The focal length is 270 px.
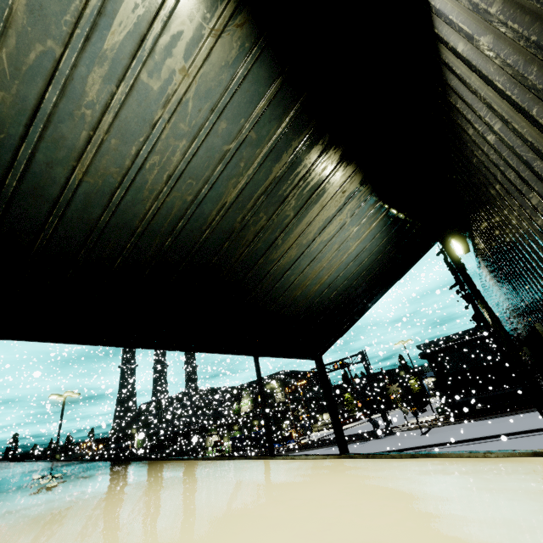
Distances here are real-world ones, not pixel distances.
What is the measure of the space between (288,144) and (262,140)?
1.55 ft

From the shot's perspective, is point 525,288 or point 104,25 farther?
point 525,288

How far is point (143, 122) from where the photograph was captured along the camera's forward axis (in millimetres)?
3223

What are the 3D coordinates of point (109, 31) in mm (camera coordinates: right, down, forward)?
(-1570, -2328, 2637)

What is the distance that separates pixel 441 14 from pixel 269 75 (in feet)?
8.78

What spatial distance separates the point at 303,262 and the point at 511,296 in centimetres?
376

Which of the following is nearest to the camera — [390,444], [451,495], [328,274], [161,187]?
[451,495]

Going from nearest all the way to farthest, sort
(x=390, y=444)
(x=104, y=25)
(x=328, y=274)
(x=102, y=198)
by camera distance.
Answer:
(x=104, y=25) < (x=102, y=198) < (x=328, y=274) < (x=390, y=444)

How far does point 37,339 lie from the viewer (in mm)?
4336

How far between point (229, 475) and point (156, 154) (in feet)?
11.6

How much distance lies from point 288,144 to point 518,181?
10.9 ft

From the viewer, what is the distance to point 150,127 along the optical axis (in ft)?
10.8

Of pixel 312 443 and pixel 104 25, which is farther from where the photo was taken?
pixel 312 443

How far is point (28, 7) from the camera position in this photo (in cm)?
232

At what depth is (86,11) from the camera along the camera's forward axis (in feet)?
8.16

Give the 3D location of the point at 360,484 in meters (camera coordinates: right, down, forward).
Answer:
(0.43, 1.03, 1.32)

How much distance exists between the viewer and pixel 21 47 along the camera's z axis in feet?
8.00

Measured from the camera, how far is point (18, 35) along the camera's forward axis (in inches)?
93.9

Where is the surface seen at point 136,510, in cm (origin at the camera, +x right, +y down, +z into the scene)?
(-70, 123, 140)

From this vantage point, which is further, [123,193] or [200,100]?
[123,193]

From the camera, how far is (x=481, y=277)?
225 inches

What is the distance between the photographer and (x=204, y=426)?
204ft

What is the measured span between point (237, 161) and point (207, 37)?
144cm
